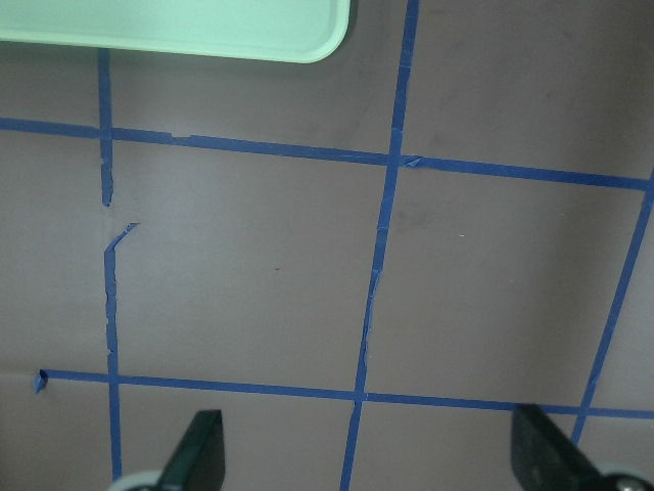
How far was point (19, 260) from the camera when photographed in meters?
0.424

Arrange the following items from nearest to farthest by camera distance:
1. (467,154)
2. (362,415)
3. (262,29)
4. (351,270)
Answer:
1. (262,29)
2. (467,154)
3. (351,270)
4. (362,415)

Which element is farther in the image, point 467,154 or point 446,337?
point 446,337

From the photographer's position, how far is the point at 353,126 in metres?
0.398

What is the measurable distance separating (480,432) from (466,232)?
219 mm

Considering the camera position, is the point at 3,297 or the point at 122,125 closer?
the point at 122,125

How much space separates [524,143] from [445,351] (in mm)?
207

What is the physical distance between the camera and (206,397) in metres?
0.472

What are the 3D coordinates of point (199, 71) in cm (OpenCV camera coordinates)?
(-10.3, -14.2, 38.1)

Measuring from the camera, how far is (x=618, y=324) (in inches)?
18.20

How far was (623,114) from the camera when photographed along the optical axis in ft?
1.317

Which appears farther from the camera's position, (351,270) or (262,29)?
(351,270)

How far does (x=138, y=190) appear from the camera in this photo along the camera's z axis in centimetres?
40.9

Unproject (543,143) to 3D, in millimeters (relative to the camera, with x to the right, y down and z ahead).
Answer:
(184, -89, 407)

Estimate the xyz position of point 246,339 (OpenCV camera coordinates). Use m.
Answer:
(-0.078, 0.088, 0.455)

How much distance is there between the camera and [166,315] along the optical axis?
1.459ft

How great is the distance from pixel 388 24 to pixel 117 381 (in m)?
0.409

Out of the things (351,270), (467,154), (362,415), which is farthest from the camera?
(362,415)

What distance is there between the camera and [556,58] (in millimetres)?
387

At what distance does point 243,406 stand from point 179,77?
31.4 centimetres

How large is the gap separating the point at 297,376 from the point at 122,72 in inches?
12.35

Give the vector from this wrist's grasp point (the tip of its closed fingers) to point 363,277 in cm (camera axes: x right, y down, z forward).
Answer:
(2.0, -3.0, 27.9)

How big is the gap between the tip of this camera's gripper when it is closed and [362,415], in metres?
0.345

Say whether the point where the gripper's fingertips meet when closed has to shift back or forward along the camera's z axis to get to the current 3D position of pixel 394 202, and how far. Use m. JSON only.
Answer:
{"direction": "forward", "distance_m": 0.258}

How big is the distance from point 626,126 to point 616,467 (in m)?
0.367

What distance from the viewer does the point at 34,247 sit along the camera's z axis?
0.421 m

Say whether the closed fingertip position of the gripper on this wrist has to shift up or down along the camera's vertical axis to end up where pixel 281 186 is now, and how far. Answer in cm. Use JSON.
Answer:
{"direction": "up", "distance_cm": 11.0}
